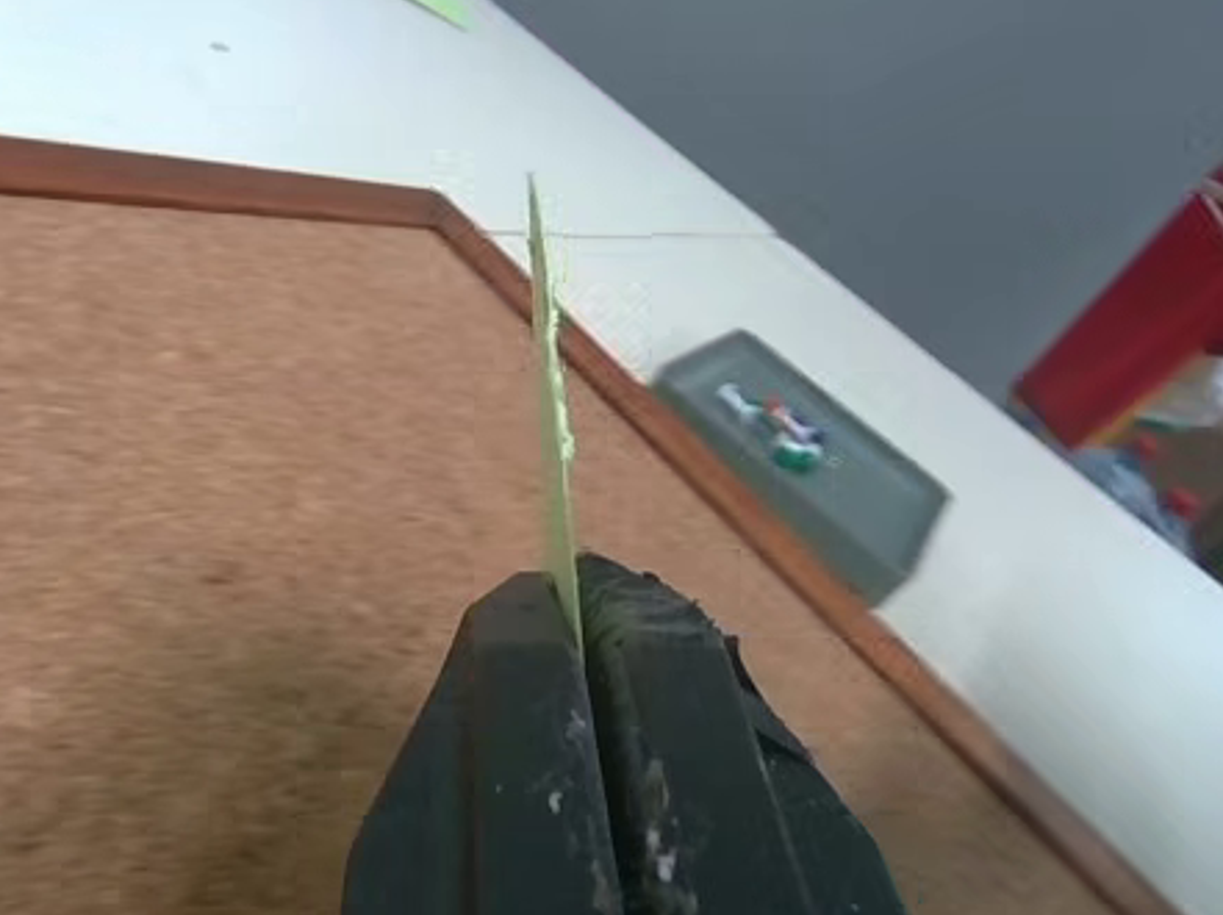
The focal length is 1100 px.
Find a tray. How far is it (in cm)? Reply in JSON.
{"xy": [836, 492], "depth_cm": 35.1}
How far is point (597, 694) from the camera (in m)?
0.074
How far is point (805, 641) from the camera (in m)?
0.244
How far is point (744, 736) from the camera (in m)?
0.069
